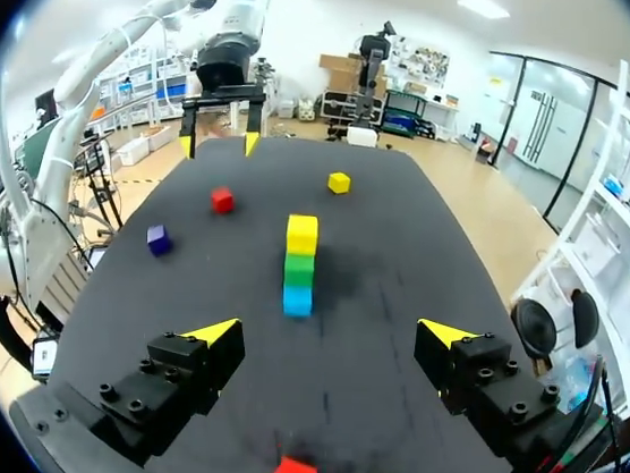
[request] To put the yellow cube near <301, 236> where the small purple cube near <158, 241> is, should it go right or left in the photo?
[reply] left
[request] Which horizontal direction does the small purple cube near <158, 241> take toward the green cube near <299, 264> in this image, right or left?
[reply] right
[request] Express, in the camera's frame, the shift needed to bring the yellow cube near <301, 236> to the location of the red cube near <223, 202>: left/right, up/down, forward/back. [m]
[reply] 0.160 left, 0.061 up and 0.132 forward
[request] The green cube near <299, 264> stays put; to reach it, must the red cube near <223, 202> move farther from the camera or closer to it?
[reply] closer
